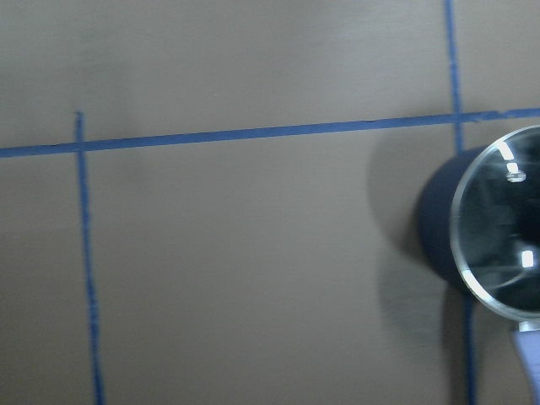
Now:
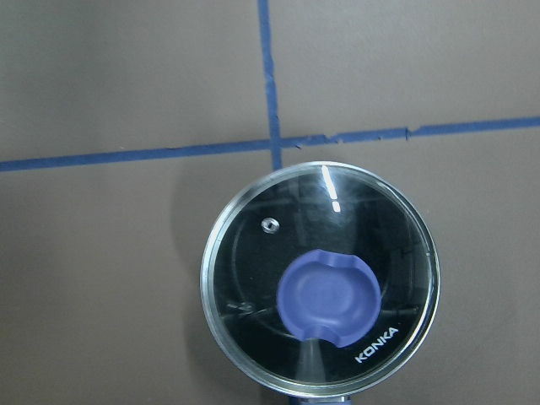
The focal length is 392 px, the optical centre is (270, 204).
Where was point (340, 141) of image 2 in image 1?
[509, 117]
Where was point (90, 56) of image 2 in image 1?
[298, 37]
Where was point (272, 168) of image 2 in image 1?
[454, 139]
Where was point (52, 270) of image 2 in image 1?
[260, 228]
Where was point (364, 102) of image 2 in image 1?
[529, 84]
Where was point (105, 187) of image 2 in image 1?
[309, 154]
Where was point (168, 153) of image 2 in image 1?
[365, 124]
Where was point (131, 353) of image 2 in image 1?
[329, 302]
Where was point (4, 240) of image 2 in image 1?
[216, 200]
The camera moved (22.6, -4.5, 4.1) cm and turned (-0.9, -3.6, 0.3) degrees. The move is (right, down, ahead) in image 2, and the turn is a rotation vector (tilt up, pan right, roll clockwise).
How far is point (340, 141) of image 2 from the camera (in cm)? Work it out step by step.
In image 1: (509, 117)
Lens distortion: small
Without the rotation = (509, 117) rotated by (0.9, 3.6, -0.3) degrees = (545, 105)
Disparity in x = 545 − 340 = 205 px
Pixels from centre = 545 − 270 = 275 px
Depth = (focal length × move right − pixels from centre × move ahead) ÷ disparity = (392 × 22.6 − 275 × 4.1) ÷ 205 = (8859.2 − 1127.5) ÷ 205 = 7731.7 ÷ 205 = 37.7 cm
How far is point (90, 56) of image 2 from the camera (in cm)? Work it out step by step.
In image 1: (298, 37)
Lens distortion: small
Without the rotation = (298, 37) rotated by (0.9, 3.6, -0.3) degrees = (322, 28)
Disparity in x = 322 − 90 = 232 px
Pixels from centre = 322 − 270 = 52 px
Depth = (focal length × move right − pixels from centre × move ahead) ÷ disparity = (392 × 22.6 − 52 × 4.1) ÷ 232 = (8859.2 − 213.2) ÷ 232 = 8646 ÷ 232 = 37.3 cm
